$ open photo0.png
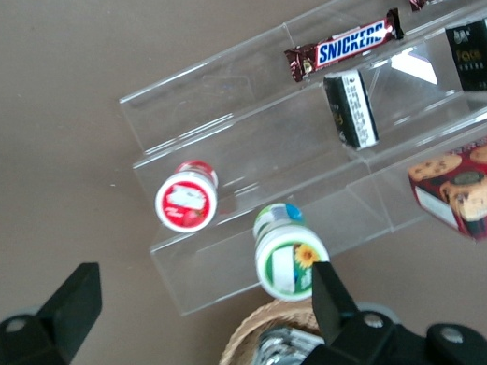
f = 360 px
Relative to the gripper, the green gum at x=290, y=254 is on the right.
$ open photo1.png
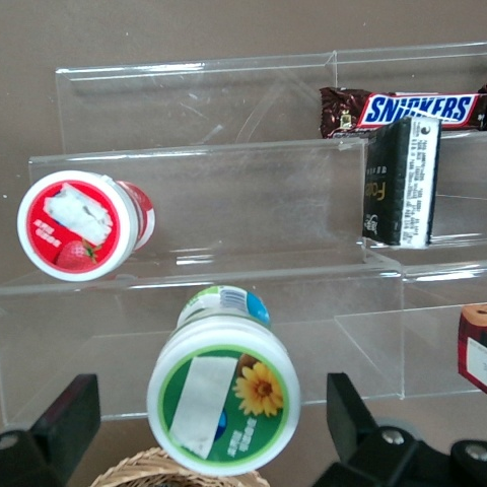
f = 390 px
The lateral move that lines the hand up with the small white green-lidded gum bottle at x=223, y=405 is 5 millimetres right.
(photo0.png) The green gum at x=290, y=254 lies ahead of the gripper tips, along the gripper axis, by 110 millimetres.
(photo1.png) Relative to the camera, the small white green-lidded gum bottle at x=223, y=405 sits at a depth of 134 millimetres.
